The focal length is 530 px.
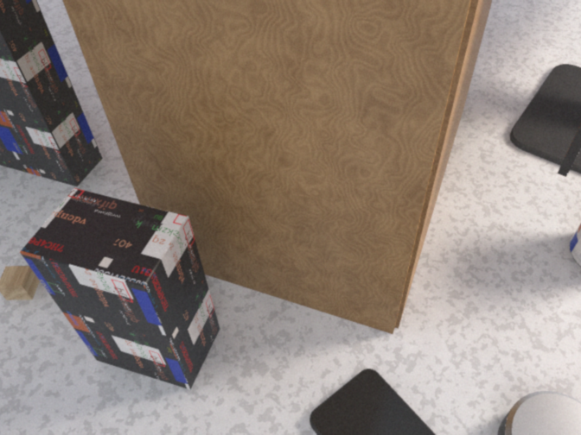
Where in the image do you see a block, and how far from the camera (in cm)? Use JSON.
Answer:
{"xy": [18, 283], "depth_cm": 52.8}

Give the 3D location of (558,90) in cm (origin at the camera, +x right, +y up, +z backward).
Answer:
(38.0, 18.1, -72.6)

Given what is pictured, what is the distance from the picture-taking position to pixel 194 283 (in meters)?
0.428

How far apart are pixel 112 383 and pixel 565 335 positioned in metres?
0.425

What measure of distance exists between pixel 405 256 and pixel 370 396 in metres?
0.135

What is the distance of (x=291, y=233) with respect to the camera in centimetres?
44.4

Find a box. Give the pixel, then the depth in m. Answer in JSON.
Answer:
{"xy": [128, 284], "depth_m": 0.354}

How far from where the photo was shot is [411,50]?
0.917 ft

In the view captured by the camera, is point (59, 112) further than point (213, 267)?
Yes

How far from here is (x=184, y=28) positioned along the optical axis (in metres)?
0.329

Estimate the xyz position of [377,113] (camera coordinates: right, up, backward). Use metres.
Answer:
(0.053, 0.063, -0.319)

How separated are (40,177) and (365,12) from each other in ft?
1.692

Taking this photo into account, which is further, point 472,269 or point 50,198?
point 50,198

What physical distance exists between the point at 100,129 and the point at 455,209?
466mm

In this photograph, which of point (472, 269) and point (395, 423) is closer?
point (395, 423)

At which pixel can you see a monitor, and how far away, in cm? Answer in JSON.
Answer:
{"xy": [575, 94], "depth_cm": 71.9}

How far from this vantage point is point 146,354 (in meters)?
0.443

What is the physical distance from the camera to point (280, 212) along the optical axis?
0.429 meters

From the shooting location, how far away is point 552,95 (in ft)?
2.359

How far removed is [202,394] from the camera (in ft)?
1.552
